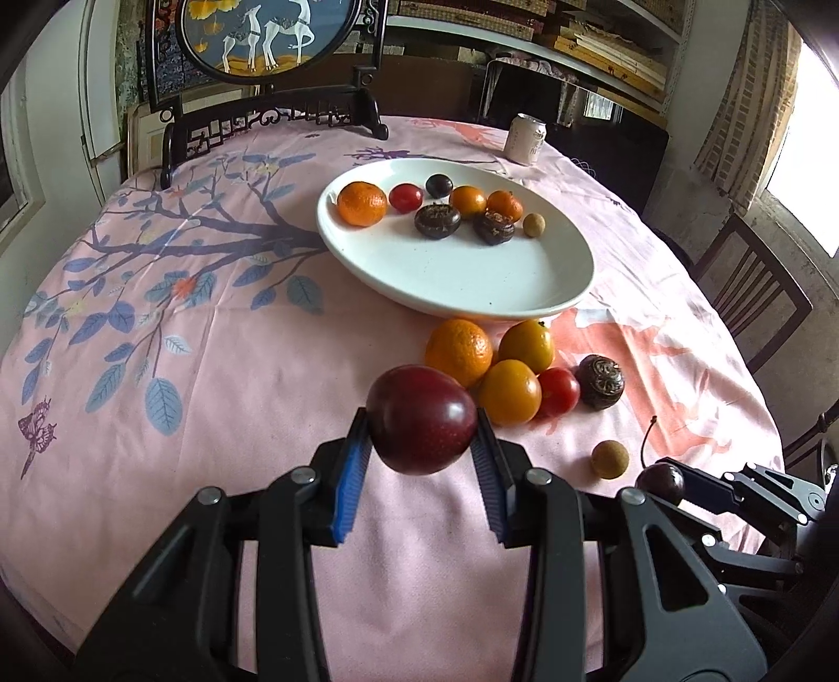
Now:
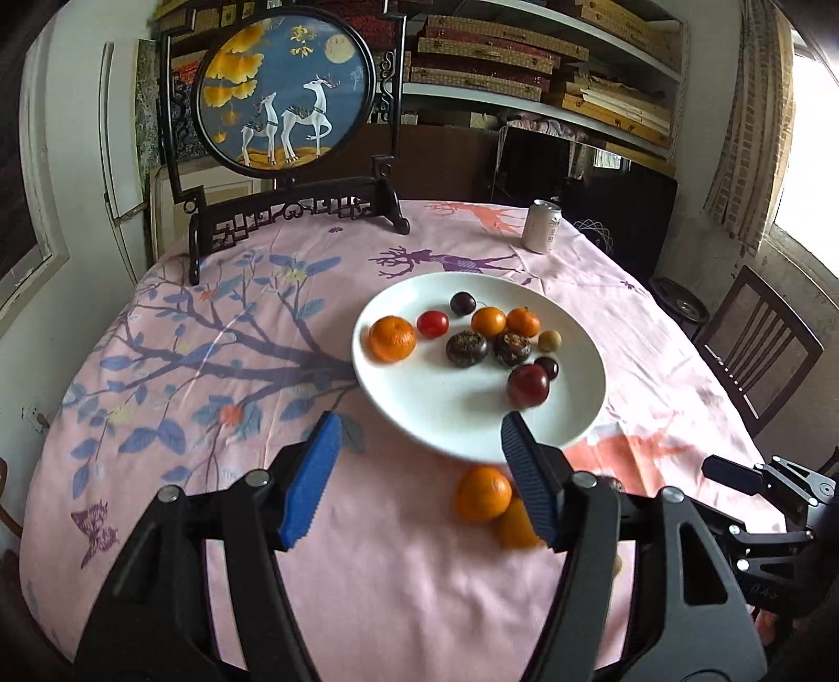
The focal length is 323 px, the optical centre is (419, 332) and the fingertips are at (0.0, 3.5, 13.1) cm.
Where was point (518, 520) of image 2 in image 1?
[502, 379]
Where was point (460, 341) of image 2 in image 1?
[430, 209]
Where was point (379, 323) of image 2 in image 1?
[348, 187]
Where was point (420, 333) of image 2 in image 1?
[391, 205]
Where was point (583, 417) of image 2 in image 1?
[569, 285]
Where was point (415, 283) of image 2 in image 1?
[389, 164]
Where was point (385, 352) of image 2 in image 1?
[353, 216]
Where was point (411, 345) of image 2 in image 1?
[381, 210]
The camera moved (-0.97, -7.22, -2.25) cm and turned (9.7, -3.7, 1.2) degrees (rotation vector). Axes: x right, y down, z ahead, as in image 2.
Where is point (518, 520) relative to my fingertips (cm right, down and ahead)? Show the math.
Same point in image 1: (502, 379)
Lens distortion: too large to triangulate
Depth: about 18.2 cm
Right of the camera: about 6.6 cm
Down from the camera: about 12.5 cm
From the fingertips = (right, down, depth) - fingertips = (6.6, 12.5, 18.2) - (0.0, 3.5, 13.1) = (6.6, 9.0, 5.1) cm
Would closing now pinch that exact spot? no
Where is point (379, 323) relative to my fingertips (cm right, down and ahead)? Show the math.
Same point in image 1: (348, 187)
Lens distortion: too large to triangulate
Depth: about 30.0 cm
Right of the camera = (x - centre x) * depth / focal length = (379 - 419) * 30.0 / 323 = -3.7 cm
Down from the camera = (y - centre y) * depth / focal length = (323 - 332) * 30.0 / 323 = -0.8 cm
From the fingertips = (right, down, depth) - fingertips = (-3.7, -0.8, 30.0) - (0.0, 3.5, 13.1) = (-3.7, -4.3, 16.9) cm
Would closing now pinch that exact spot? no
